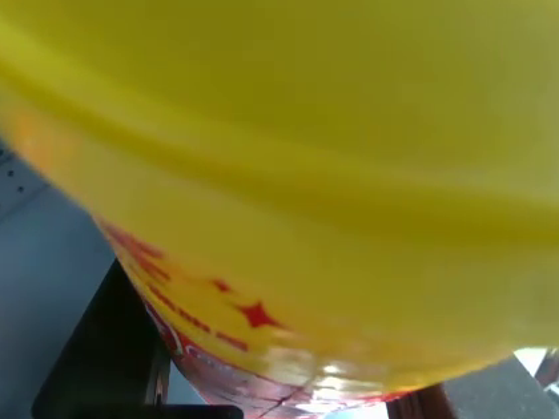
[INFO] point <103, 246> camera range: 36.7 cm.
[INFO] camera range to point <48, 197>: 38.6 cm.
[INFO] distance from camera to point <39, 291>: 33.6 cm.
